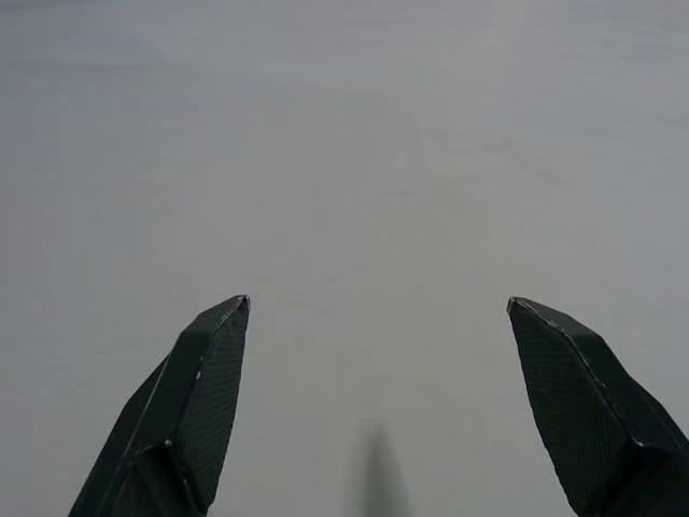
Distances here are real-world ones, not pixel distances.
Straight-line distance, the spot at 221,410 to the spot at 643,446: 69 mm.
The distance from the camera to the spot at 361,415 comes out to 173 mm.
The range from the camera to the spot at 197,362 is 75 mm.
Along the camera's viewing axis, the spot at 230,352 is 91 mm out.
